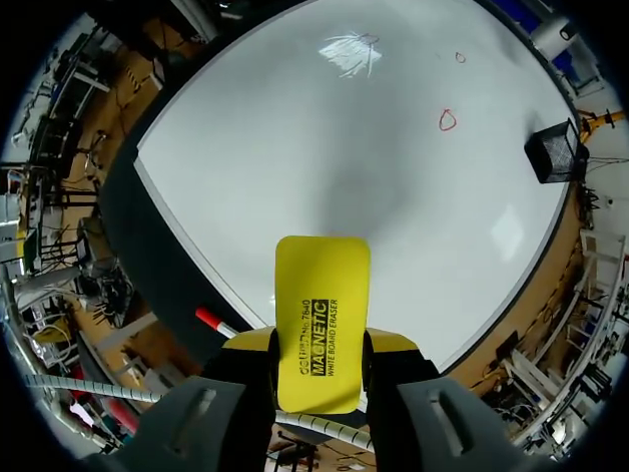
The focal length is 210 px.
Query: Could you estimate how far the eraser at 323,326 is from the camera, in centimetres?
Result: 9.4
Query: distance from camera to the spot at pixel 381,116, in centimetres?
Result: 20.6
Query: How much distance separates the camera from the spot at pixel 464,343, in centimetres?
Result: 21.8
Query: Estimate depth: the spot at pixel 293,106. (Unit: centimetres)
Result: 21.4
